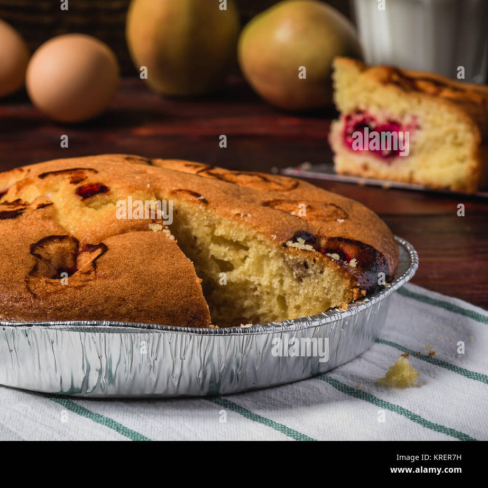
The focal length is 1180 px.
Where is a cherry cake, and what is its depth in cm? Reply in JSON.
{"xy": [136, 251], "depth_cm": 42.9}
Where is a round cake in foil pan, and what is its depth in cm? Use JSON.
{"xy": [148, 348], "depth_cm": 41.2}
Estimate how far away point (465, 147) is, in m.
0.60
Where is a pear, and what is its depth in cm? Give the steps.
Pixel: (295, 51)
Edge pixels: (253, 87), (341, 14)
Span in the image = sqrt((341 - 253)^2 + (87 - 14)^2) = 114 px
Actual span: about 6.9 cm
Depth = focal length * actual span / span in the image = 1180 * 6.9 / 114 = 71.4 cm
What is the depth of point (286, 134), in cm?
70.8
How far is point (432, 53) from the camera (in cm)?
67.8
